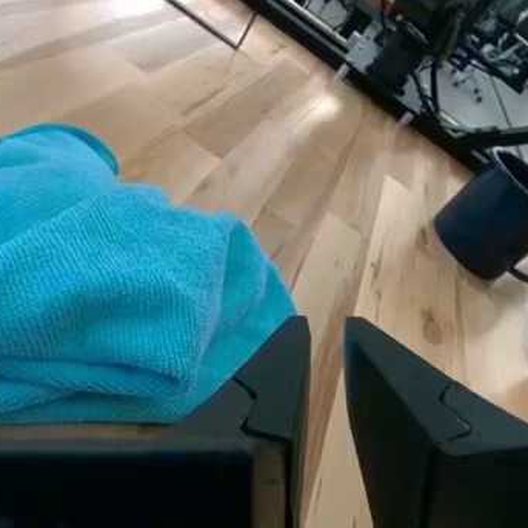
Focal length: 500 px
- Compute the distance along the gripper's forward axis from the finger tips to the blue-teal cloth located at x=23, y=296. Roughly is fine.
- 5 centimeters
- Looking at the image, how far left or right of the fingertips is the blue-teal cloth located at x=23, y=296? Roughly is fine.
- 9 centimeters to the left
